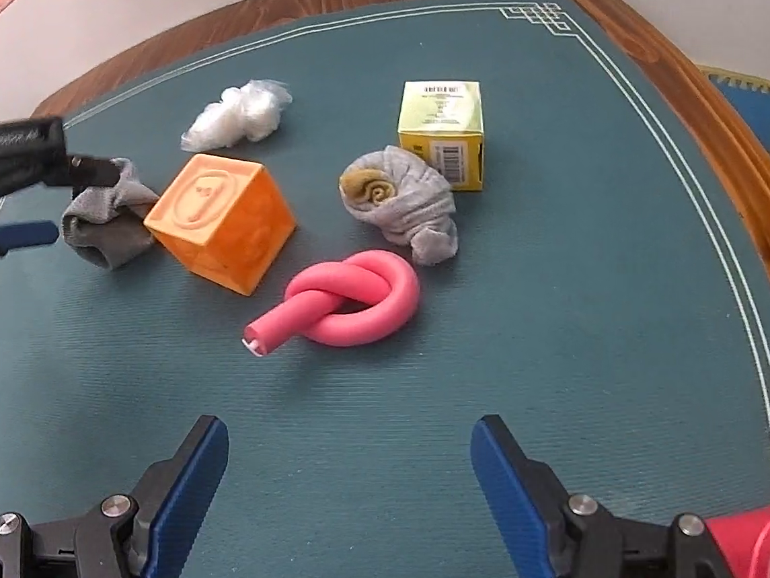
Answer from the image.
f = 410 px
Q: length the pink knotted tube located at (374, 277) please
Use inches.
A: 3.2 in
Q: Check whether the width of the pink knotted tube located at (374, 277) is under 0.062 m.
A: yes
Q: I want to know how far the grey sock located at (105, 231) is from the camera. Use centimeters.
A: 23.8 cm
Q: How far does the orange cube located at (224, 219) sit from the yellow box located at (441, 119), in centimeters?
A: 12.3 cm
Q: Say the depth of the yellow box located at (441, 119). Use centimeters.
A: 19.7 cm
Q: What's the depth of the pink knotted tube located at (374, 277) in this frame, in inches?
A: 7.6 in
